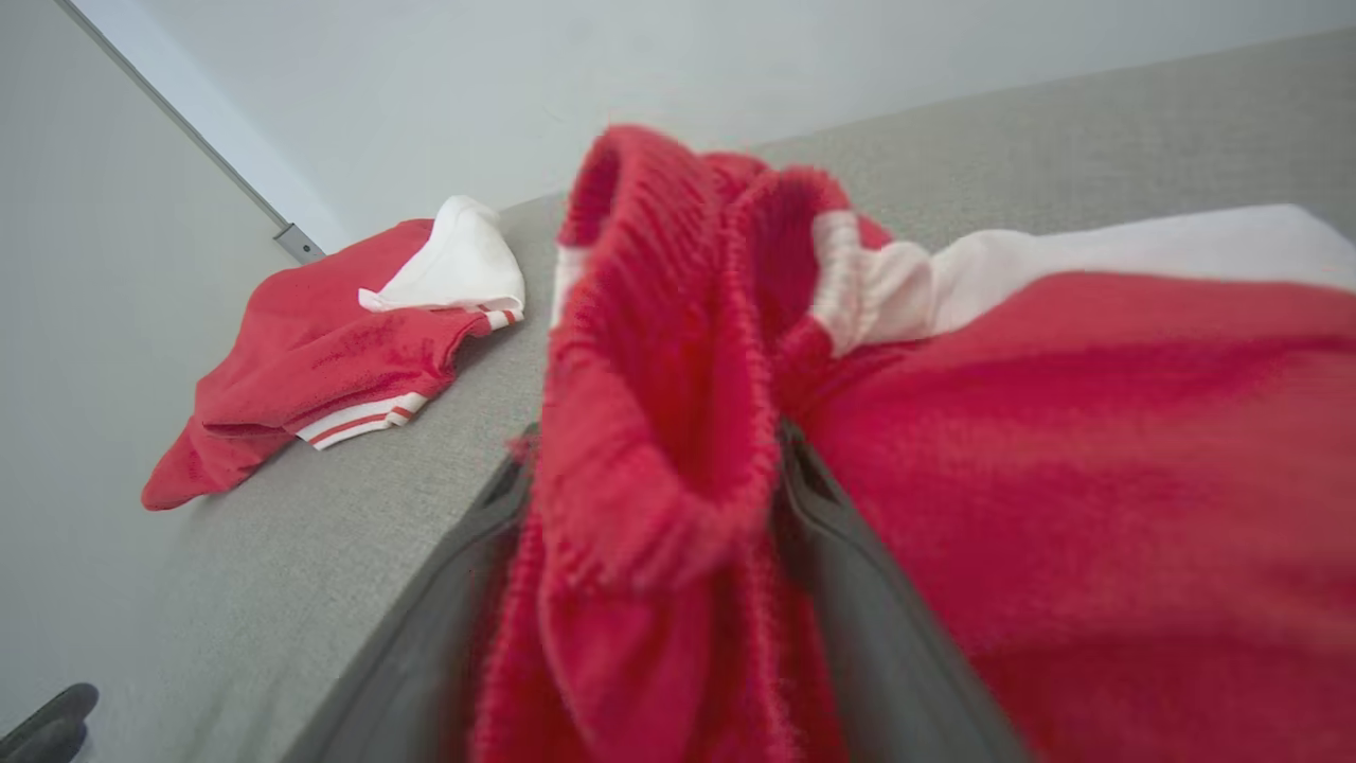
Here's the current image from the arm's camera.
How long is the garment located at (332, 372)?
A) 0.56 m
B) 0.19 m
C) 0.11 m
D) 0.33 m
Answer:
B)
